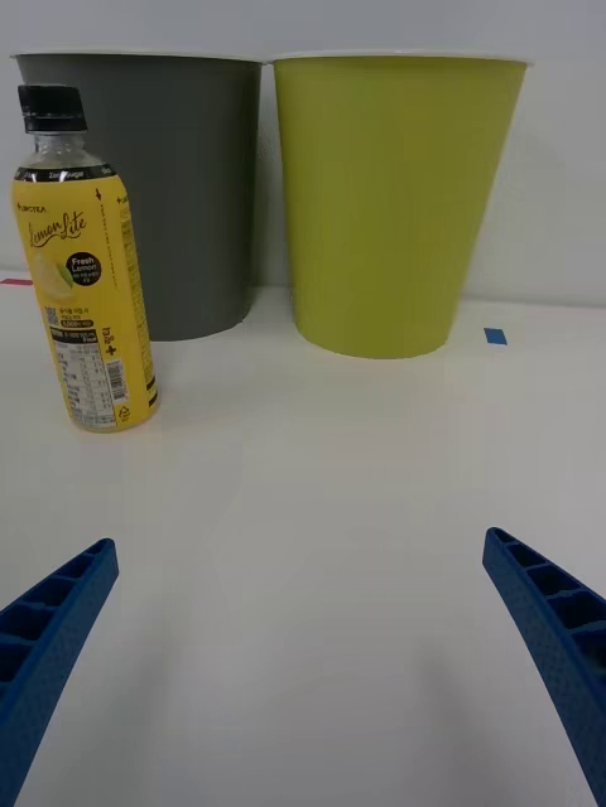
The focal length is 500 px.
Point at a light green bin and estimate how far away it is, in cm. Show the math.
Position in the image: (389, 202)
Endpoints: (399, 57), (399, 357)
Size in the image = 357 - 57 = 300 px
Real size ≈ 22.7 cm
Depth = focal length · real size / size in the image = 500 · 22.7 / 300 = 37.8 cm
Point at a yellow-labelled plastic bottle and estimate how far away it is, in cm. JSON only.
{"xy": [85, 272], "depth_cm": 28.4}
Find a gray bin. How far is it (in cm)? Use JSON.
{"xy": [177, 191], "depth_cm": 39.5}
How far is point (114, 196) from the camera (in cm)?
28.0
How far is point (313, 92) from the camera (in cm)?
34.4
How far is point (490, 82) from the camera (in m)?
0.328
